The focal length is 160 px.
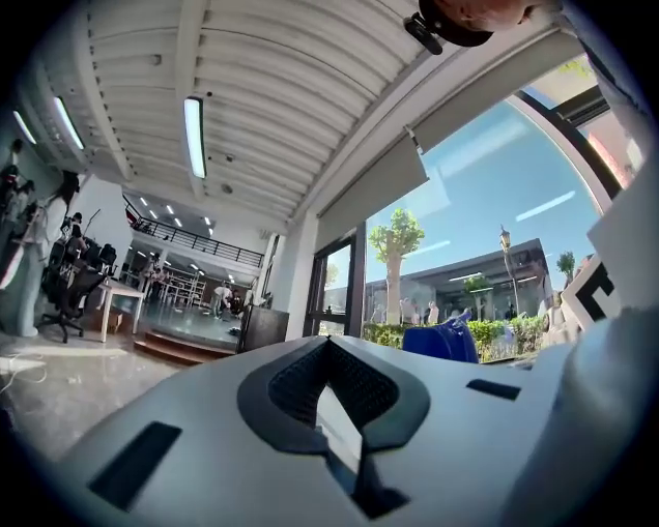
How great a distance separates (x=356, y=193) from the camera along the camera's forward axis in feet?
5.178

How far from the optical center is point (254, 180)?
7.855ft

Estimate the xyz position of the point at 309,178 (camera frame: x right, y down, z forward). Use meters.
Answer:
(-0.324, -1.376, 2.324)

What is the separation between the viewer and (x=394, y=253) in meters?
1.236

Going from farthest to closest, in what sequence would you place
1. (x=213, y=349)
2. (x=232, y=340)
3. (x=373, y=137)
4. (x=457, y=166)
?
(x=232, y=340) > (x=213, y=349) > (x=373, y=137) > (x=457, y=166)

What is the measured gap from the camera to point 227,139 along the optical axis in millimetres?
1589

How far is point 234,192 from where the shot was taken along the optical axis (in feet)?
8.746

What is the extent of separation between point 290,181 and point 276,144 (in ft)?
2.324

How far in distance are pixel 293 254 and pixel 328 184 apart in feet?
3.826

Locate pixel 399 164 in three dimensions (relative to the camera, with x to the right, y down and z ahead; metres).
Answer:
(0.559, -0.790, 1.058)

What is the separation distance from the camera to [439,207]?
38.26 inches

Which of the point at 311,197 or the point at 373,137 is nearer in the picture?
the point at 373,137

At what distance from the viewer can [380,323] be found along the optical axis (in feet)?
3.787

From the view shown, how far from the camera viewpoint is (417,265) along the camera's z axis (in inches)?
41.43

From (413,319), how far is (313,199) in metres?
2.122

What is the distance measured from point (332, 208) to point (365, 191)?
2.448 ft

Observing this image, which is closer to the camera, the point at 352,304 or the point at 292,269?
the point at 352,304

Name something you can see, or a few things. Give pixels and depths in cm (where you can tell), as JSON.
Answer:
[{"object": "tall black cabinet", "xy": [263, 328], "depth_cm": 130.6}, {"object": "cloth", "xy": [441, 343]}]
